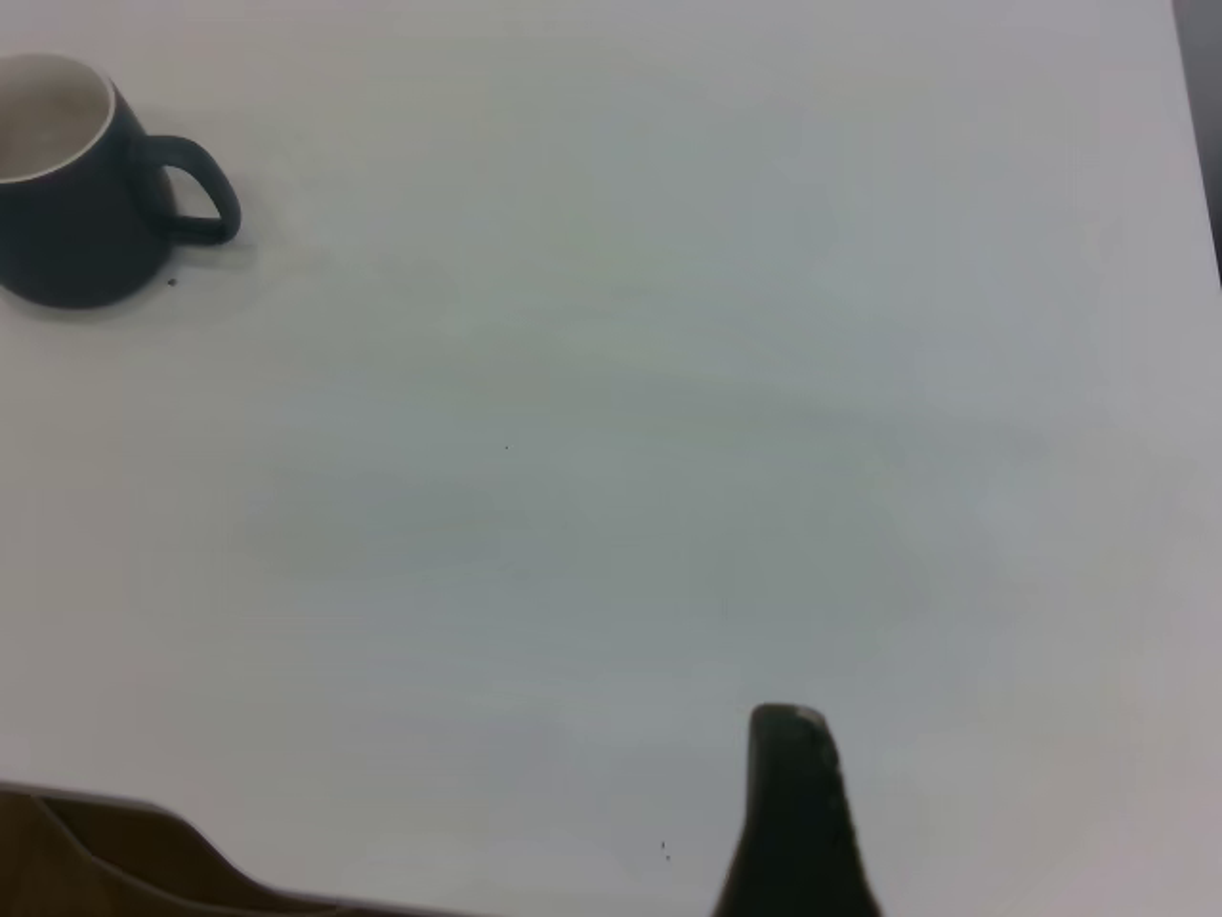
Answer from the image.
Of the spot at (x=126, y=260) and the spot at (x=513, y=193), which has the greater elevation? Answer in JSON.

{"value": "spot at (x=126, y=260)"}

